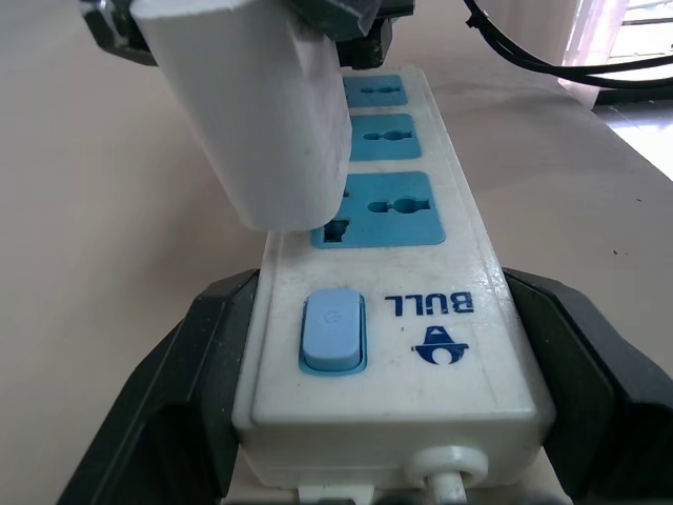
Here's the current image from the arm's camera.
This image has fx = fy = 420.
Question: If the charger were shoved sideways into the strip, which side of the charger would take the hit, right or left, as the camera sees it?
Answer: right

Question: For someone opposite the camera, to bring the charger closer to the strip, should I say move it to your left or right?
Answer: left

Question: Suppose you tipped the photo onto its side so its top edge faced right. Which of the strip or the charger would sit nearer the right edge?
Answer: the charger

